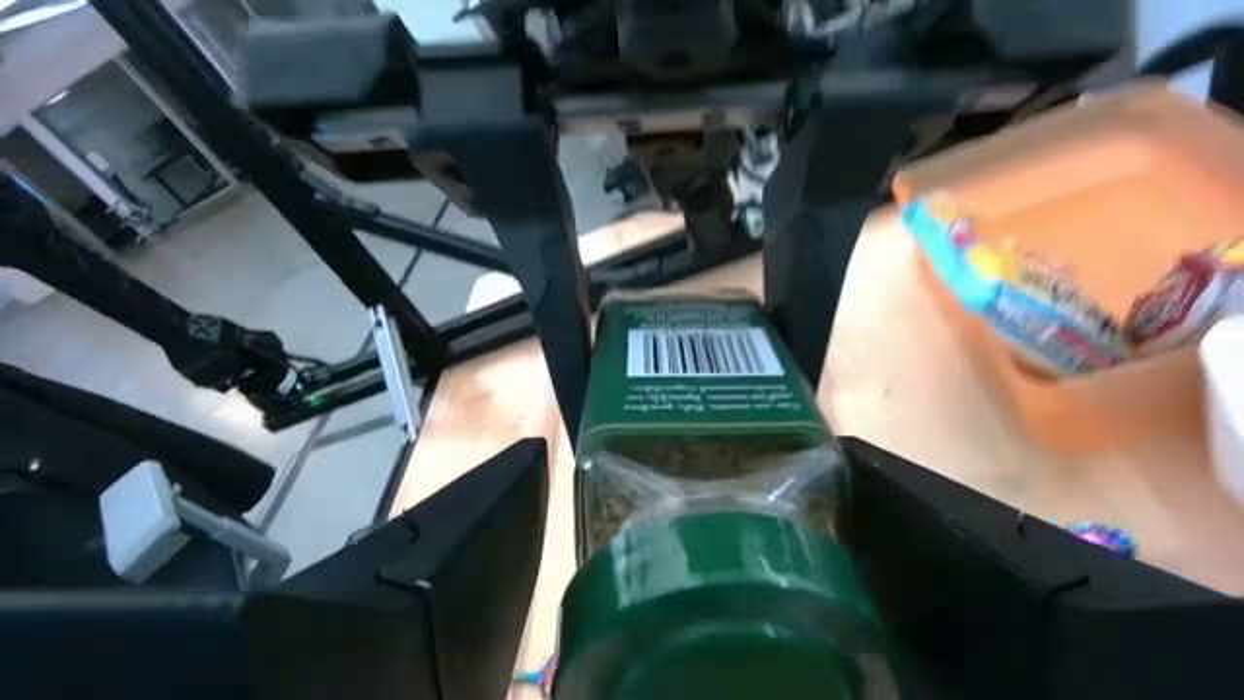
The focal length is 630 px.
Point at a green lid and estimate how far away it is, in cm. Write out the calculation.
Pixel: (720, 609)
Edge pixels: (564, 605), (869, 605)
Apparent size = 869 − 564 = 305 px
Real size ≈ 3.4 cm
Distance = focal length × real size ÷ apparent size = 630 × 3.4 ÷ 305 = 7.0 cm
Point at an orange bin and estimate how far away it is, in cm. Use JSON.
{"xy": [1103, 183], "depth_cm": 48.4}
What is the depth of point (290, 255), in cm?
429.3
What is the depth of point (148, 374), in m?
3.34
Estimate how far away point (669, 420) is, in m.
0.10
